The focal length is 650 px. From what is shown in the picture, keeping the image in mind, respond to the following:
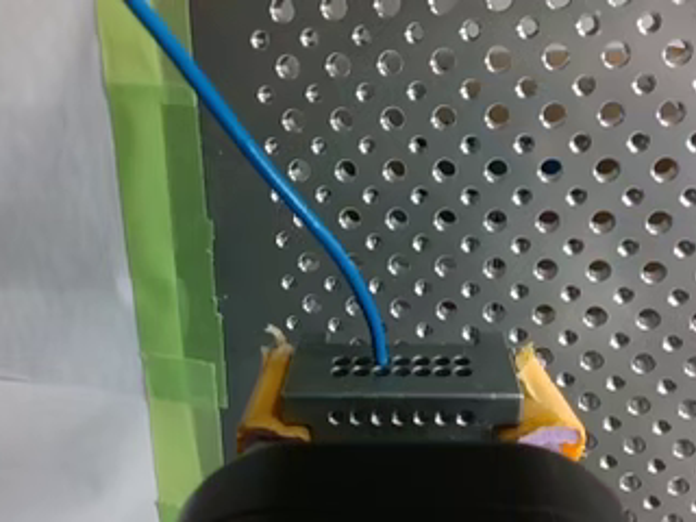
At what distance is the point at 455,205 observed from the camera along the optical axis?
0.26 m

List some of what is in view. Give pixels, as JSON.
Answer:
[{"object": "black connector", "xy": [403, 394]}, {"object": "blue cable", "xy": [283, 185]}]

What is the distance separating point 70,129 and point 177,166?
0.05 metres

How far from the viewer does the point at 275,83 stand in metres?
0.26

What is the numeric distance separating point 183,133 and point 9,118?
3.40 inches

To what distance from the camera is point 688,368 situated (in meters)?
0.26

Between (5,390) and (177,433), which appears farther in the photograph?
(5,390)

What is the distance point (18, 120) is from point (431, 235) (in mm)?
191

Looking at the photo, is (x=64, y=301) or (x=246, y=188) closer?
(x=246, y=188)

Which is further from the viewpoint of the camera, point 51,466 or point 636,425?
point 51,466

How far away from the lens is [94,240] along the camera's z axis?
1.030 feet

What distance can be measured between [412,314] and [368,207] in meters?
0.05

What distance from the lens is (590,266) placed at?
25.8 cm

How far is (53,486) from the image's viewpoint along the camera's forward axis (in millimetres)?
383

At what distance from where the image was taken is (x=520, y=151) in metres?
0.25

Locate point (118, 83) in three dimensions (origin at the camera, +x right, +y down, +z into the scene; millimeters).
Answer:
(-94, -72, 278)

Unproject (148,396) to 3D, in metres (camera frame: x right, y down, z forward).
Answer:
(-0.100, 0.069, 0.336)

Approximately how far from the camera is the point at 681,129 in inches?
8.97
